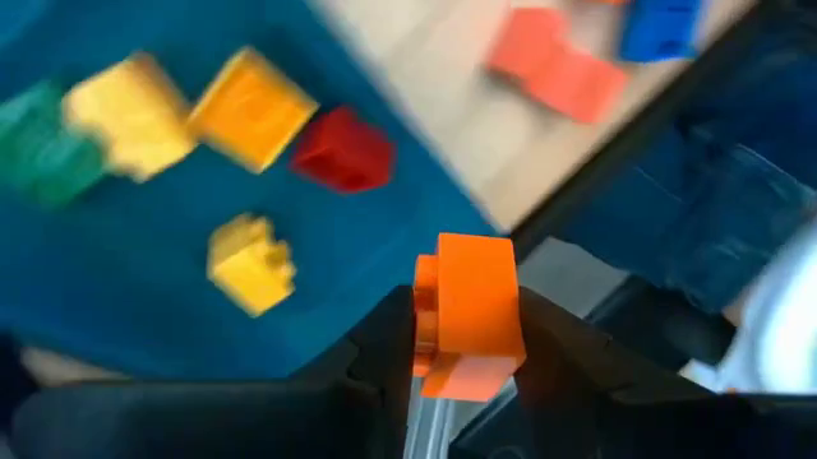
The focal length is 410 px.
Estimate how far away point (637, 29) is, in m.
0.215
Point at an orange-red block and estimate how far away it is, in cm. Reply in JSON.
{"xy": [469, 346], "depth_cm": 9.0}
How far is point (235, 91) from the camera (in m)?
0.146
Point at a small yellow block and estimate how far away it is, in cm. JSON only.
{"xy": [125, 106], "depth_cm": 12.8}
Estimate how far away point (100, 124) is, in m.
0.128
